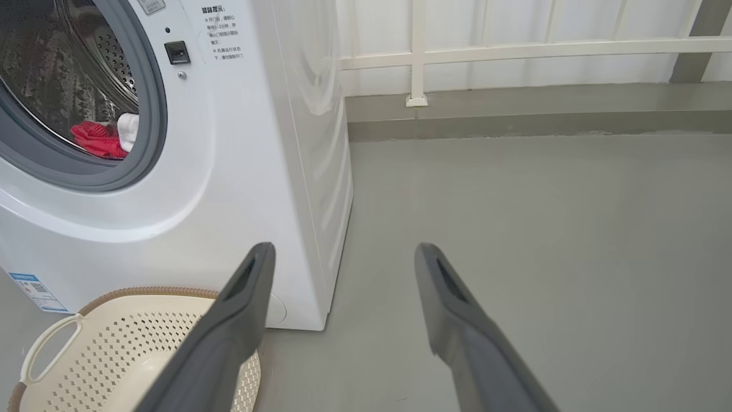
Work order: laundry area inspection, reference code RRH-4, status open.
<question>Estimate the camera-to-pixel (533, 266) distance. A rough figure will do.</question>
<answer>approximately 74 cm</answer>
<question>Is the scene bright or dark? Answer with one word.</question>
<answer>Bright</answer>
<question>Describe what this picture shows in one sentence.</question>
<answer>A gripper's two dark fingers reach over a grey floor beside an open white front-loading washing machine with red and white fabric inside, a beige basket in front of it and a pale railing behind.</answer>
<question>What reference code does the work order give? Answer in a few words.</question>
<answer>RRH-4</answer>
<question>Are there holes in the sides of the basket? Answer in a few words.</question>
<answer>Yes, many small holes.</answer>
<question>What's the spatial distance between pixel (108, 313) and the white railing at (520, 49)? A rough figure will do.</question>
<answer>approximately 137 cm</answer>
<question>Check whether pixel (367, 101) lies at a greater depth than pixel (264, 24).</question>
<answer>yes</answer>
